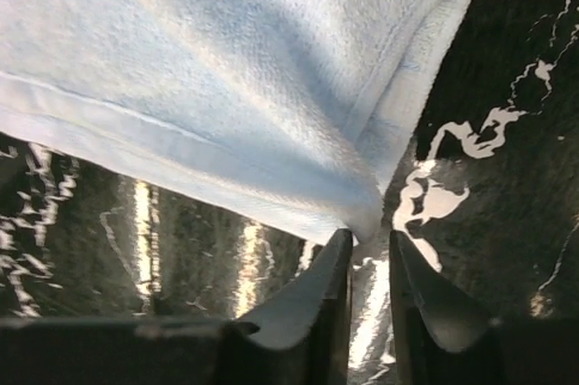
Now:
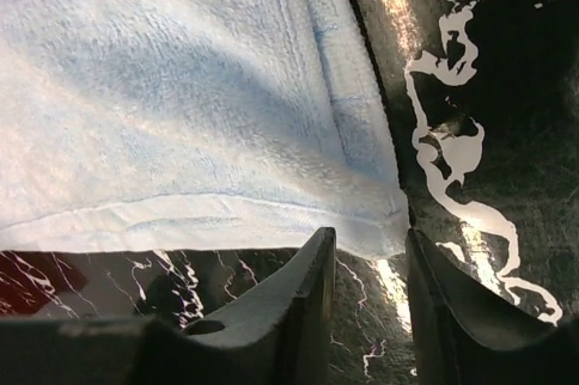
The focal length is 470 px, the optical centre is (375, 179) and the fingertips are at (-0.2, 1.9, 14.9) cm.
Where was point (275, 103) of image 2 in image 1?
[323, 95]
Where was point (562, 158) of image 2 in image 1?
[506, 237]
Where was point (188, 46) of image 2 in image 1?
[280, 4]
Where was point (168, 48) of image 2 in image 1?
out of view
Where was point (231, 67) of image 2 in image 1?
[301, 44]
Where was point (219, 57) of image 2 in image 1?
[297, 30]
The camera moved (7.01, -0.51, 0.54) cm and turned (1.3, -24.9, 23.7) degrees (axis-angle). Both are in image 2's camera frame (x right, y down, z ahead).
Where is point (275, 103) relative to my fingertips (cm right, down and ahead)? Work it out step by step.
Match in image 1: (323, 95)
Lens distortion: small
Corrected for the turn = (323, 95) rotated by (-1.3, 24.9, -23.7) degrees = (498, 89)
Shift in x = 498 - 275 = 223 px
Pixels from centre = 498 - 375 = 123 px
Depth = (focal length × move right - pixels from centre × move ahead) / shift = (470 × 7.01 - 123 × 0.54) / 223 = (3294.7 - 66.42) / 223 = 3228.28 / 223 = 14.5 cm
Right of the camera = (x - centre x) × depth / focal length = (275 - 375) × 14.5 / 470 = -3.1 cm
Down from the camera = (y - centre y) × depth / focal length = (103 - 179) × 14.5 / 470 = -2.3 cm
Offset = (right, down, depth) - fingertips = (-3.1, -2.3, 14.5) - (-0.2, 1.9, 14.9) = (-2.9, -4.2, -0.4) cm
Between the fingers? no
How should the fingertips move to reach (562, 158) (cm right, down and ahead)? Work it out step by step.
Match in image 1: (506, 237)
Lens distortion: small
Corrected for the turn = (506, 237) rotated by (-1.3, 24.9, -23.7) degrees = (790, 141)
Shift in x = 790 - 562 = 228 px
Pixels from centre = 790 - 375 = 415 px
Depth = (focal length × move right - pixels from centre × move ahead) / shift = (470 × 7.01 - 415 × 0.54) / 228 = (3294.7 - 224.1) / 228 = 3070.6 / 228 = 13.5 cm
Right of the camera = (x - centre x) × depth / focal length = (562 - 375) × 13.5 / 470 = 5.4 cm
Down from the camera = (y - centre y) × depth / focal length = (158 - 179) × 13.5 / 470 = -0.6 cm
Offset = (right, down, depth) - fingertips = (5.4, -0.6, 13.5) - (-0.2, 1.9, 14.9) = (5.6, -2.5, -1.4) cm
Between the fingers? no
